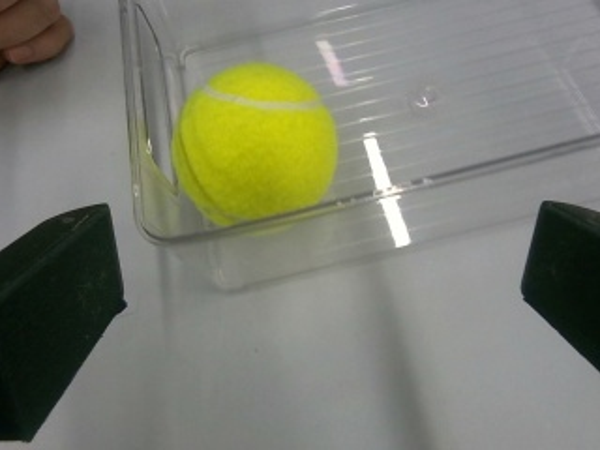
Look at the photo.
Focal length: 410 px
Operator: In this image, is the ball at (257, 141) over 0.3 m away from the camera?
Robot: Nope.
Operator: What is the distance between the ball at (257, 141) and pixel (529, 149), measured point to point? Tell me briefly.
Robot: Approximately 0.15 m.
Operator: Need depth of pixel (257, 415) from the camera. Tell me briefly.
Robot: That's 0.17 m.
